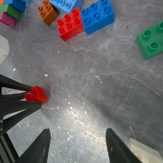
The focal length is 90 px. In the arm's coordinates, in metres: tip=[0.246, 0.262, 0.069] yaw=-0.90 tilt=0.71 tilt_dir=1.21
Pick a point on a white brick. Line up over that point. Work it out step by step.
White brick: at (144, 152)
Where the gripper would land: (93, 119)
Gap right in the image ≈ 0.065 m
Gap up in the image ≈ -0.023 m
Image right, in the arm's axes = (cos(yaw), sin(yaw)) = (cos(-0.90), sin(-0.90)) = (0.622, -0.783)
Image up, in the arm's axes = (-sin(yaw), cos(yaw)) = (0.783, 0.622)
Move = gap right × image right + gap up × image up = 0.065 × (0.622, -0.783) + (-0.023) × (0.783, 0.622) = (0.022, -0.065) m
New position = tip + move = (0.246, 0.262) + (0.022, -0.065) = (0.268, 0.197) m
Length of the move = √(0.022² + (-0.065)²) = 0.069 m
Lined up before moving (within 0.02 m)? 0.069 ≥ 0.02, so no
